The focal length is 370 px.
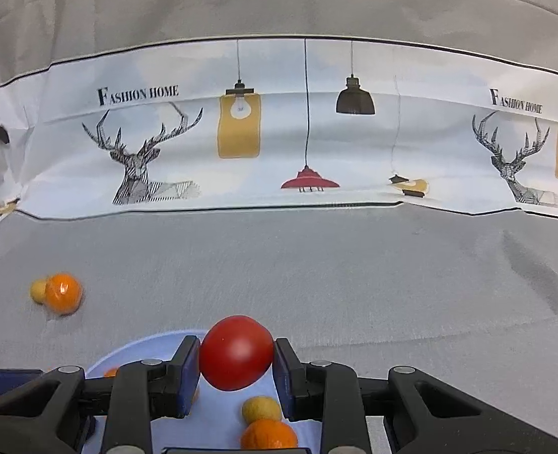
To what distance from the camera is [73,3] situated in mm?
442

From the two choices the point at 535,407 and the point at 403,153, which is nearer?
the point at 535,407

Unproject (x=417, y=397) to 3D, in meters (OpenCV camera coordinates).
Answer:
(0.033, 0.038, 0.076)

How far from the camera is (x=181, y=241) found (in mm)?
420

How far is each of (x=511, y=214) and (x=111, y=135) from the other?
2.014 ft

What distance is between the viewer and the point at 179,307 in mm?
342

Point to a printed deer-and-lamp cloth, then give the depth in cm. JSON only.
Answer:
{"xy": [241, 142], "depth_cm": 53.5}

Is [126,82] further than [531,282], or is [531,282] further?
[126,82]

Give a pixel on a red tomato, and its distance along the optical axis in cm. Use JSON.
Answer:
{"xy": [236, 352], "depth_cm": 12.9}

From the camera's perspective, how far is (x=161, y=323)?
32.6 cm

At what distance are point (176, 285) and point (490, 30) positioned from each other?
0.61 m

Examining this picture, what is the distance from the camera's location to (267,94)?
0.53 metres

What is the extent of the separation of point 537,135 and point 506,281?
0.36 m

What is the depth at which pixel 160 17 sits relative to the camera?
18.60 inches

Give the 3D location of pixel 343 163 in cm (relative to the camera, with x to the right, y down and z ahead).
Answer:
(9.6, -9.4, 54.8)

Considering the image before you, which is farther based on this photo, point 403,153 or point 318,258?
point 403,153

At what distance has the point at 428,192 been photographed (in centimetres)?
49.2

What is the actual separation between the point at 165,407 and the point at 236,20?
20.93 inches

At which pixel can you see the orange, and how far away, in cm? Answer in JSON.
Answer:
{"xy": [64, 293], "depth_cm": 31.1}

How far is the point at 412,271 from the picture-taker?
38.4cm
